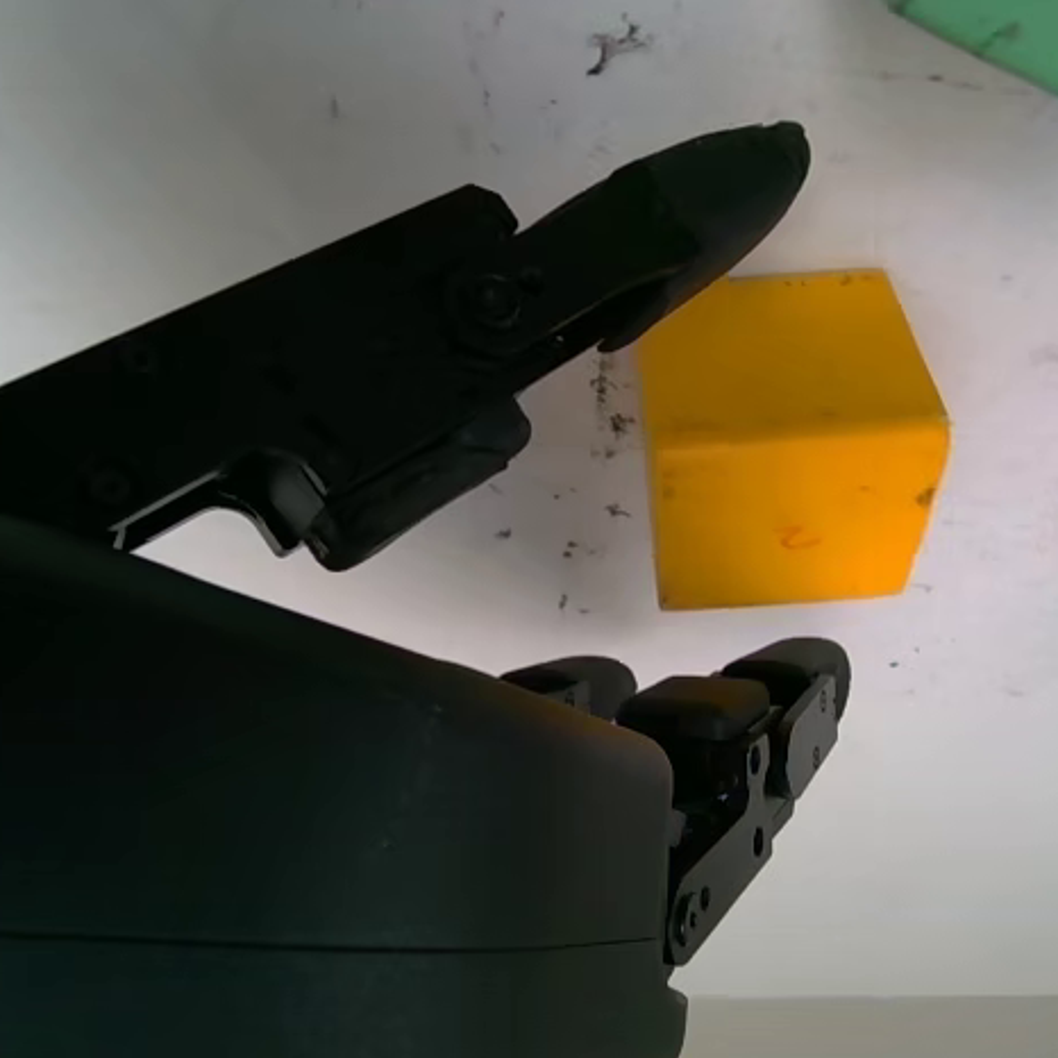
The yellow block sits 14.8 cm from the camera.
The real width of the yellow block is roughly 5.0 cm.
